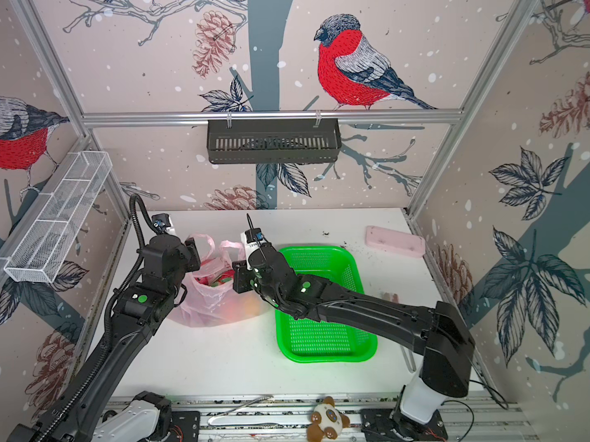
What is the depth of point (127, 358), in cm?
53.4
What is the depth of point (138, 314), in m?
0.501
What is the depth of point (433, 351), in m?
0.427
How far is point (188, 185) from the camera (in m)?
1.207
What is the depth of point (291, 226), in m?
1.201
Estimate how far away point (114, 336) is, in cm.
47.2
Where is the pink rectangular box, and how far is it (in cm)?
(402, 242), 110.8 cm
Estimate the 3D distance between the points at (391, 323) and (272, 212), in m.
0.818
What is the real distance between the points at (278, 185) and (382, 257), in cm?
48.1
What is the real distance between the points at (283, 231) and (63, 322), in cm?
79.3
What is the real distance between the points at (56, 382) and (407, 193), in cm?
138.5
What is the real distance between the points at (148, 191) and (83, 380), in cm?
91.3
